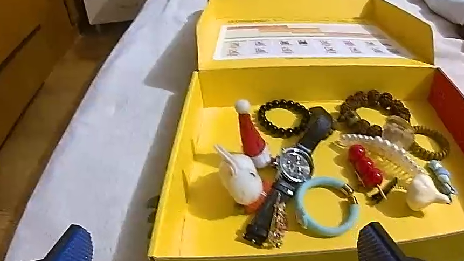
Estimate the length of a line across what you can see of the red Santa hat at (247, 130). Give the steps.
Actual size ≈ 7.1 cm
Edges: (236, 103), (263, 167)
Apparent size = √((263 - 236)² + (167 - 103)²) = 69 px
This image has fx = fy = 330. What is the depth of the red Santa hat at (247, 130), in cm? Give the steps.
Distance = focal length · actual size / apparent size = 330 · 7.1 / 69 = 34.0 cm
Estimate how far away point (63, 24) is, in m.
1.50
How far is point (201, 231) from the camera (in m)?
0.30
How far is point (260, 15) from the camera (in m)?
0.61
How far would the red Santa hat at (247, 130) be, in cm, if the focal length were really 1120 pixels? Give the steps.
Distance = focal length · actual size / apparent size = 1120 · 7.1 / 69 = 115.2 cm
